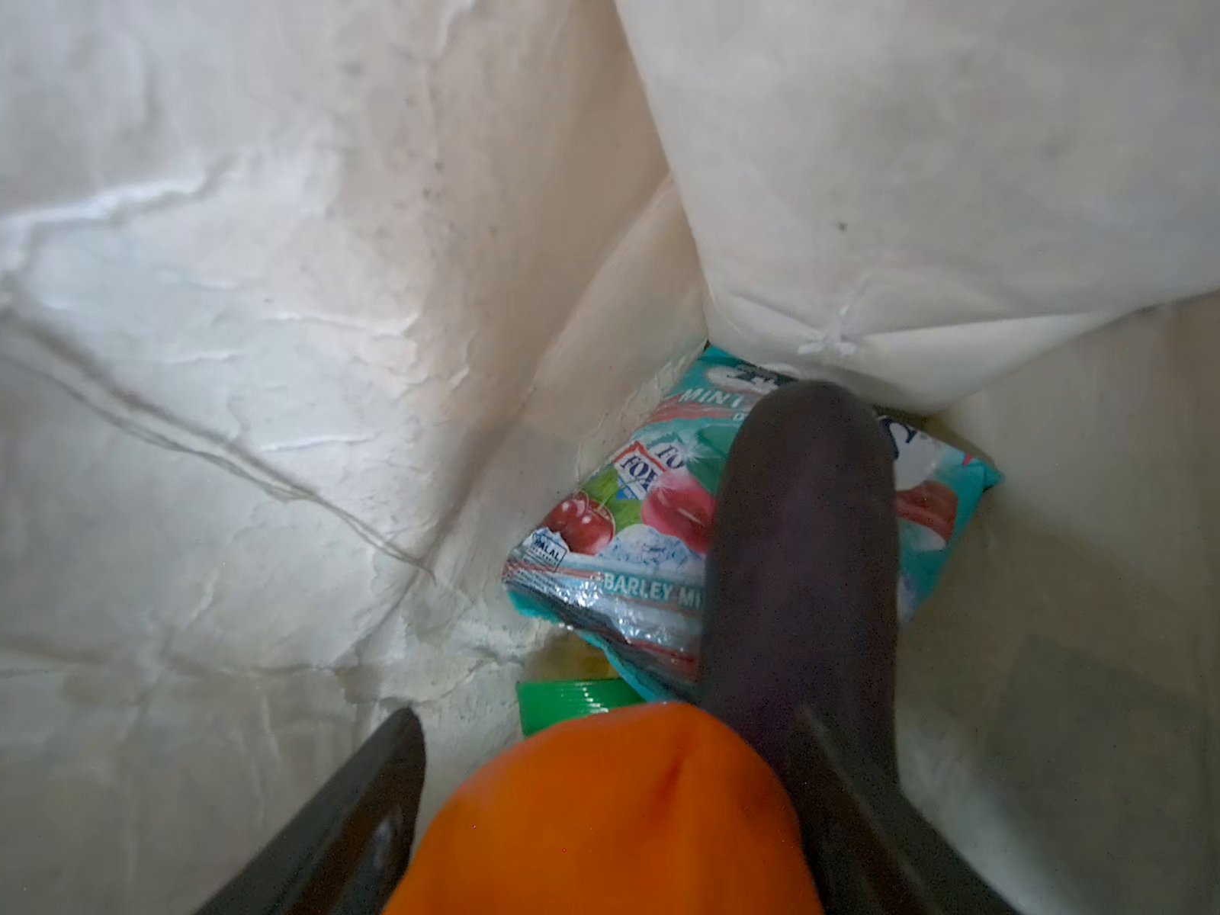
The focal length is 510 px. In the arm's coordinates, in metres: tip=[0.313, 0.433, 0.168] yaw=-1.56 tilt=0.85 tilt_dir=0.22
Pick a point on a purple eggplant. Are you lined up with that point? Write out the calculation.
Purple eggplant: at (802, 555)
Where the gripper would land if it went straight down: (603, 737)
Gap right in the picture ~ 0.041 m
Gap up in the picture ~ 0.033 m
Picture right, in the arm's axes = (cos(yaw), sin(yaw)) = (cos(-1.56), sin(-1.56)) = (0.011, -1.000)
Picture up, in the arm's axes = (-sin(yaw), cos(yaw)) = (1.000, 0.011)
Move = gap right * picture right + gap up * picture up = 0.041 * (0.011, -1.000) + 0.033 * (1.000, 0.011) = (0.033, -0.041) m
New position = tip + move = (0.313, 0.433) + (0.033, -0.041) = (0.346, 0.392) m
Length of the move = sqrt(0.033**2 + (-0.041)**2) = 0.053 m
Lined up (within 0.02 m)? 0.053 >= 0.02, so no
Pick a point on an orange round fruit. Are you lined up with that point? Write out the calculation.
Orange round fruit: at (613, 817)
Where the gripper would land if it went straight down: (603, 737)
Gap right in the picture ~ 0.006 m
Gap up in the picture ~ -0.006 m
Picture right, in the arm's axes = (cos(yaw), sin(yaw)) = (cos(-1.56), sin(-1.56)) = (0.011, -1.000)
Picture up, in the arm's axes = (-sin(yaw), cos(yaw)) = (1.000, 0.011)
Move = gap right * picture right + gap up * picture up = 0.006 * (0.011, -1.000) + (-0.006) * (1.000, 0.011) = (-0.006, -0.006) m
New position = tip + move = (0.313, 0.433) + (-0.006, -0.006) = (0.307, 0.427) m
Length of the move = sqrt((-0.006)**2 + (-0.006)**2) = 0.008 m
Lined up (within 0.02 m)? 0.008 < 0.02, so yes
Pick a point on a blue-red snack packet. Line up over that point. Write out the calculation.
Blue-red snack packet: at (604, 546)
Where the gripper would land if it went straight down: (603, 737)
Gap right in the picture ~ -0.013 m
Gap up in the picture ~ 0.042 m
Picture right, in the arm's axes = (cos(yaw), sin(yaw)) = (cos(-1.56), sin(-1.56)) = (0.011, -1.000)
Picture up, in the arm's axes = (-sin(yaw), cos(yaw)) = (1.000, 0.011)
Move = gap right * picture right + gap up * picture up = -0.013 * (0.011, -1.000) + 0.042 * (1.000, 0.011) = (0.042, 0.013) m
New position = tip + move = (0.313, 0.433) + (0.042, 0.013) = (0.355, 0.446) m
Length of the move = sqrt(0.042**2 + 0.013**2) = 0.044 m
Already lined up (within 0.02 m)? 0.044 >= 0.02, so no
